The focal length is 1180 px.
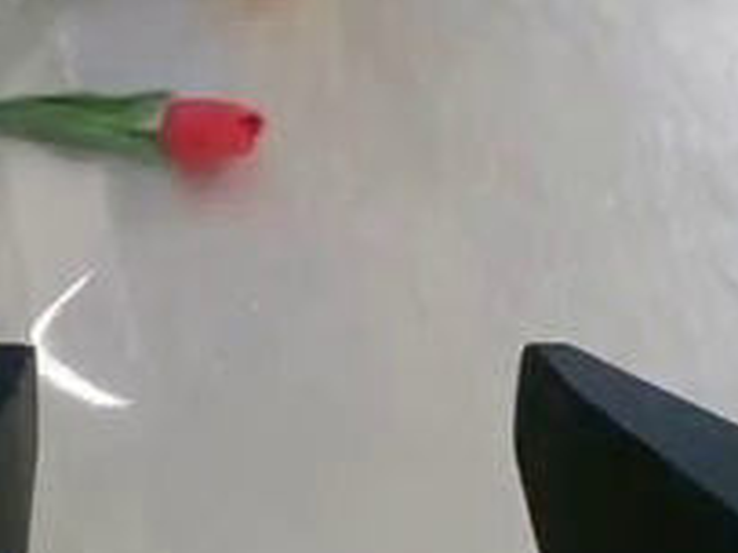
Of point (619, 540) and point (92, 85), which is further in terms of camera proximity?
point (92, 85)

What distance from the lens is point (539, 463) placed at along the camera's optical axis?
0.105 metres

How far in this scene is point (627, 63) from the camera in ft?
1.989

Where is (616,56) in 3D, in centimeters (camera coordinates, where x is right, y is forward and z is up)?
(12.1, 60.8, 11.1)

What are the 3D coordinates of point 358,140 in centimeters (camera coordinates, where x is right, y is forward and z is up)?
(-0.7, 57.1, 6.6)

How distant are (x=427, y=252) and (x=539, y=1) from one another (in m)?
0.180

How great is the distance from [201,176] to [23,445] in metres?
0.468

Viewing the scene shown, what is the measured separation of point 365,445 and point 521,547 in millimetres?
69

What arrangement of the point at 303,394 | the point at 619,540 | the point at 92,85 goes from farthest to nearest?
the point at 92,85, the point at 303,394, the point at 619,540

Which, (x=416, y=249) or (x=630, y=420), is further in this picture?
(x=416, y=249)

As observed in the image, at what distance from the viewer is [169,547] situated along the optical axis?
443mm

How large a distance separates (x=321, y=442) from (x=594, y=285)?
0.138 meters

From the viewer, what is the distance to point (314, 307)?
1.679 feet

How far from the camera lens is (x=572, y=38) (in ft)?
2.026

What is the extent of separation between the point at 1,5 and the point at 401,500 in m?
0.362

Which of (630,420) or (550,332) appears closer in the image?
(630,420)

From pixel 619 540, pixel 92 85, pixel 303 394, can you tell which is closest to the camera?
pixel 619 540

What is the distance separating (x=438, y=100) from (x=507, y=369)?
0.157 meters

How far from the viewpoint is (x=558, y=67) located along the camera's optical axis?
0.604 m

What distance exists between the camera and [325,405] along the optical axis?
482 millimetres

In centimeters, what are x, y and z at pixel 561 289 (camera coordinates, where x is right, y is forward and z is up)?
(7.9, 52.0, -0.4)

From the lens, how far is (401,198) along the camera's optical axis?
0.550 m

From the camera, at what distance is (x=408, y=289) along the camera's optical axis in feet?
1.701
